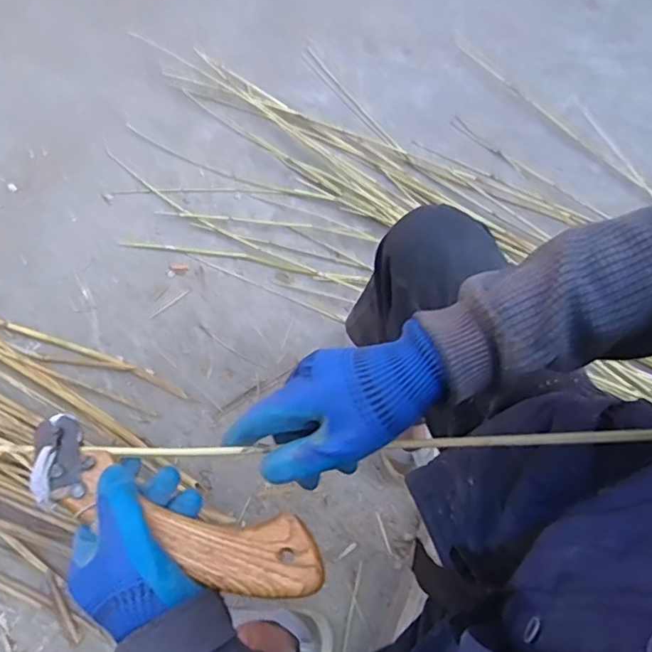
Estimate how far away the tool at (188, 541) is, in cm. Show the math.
Edge pixels: (35, 454), (324, 583)
Real span parallel to the image plane ≈ 21.6 cm
Apparent span = √((324 - 35)² + (583 - 454)²) = 316 px
Focal length ≈ 560 px
Distance = focal length × real span / apparent span = 560 × 21.6 / 316 = 38.3 cm
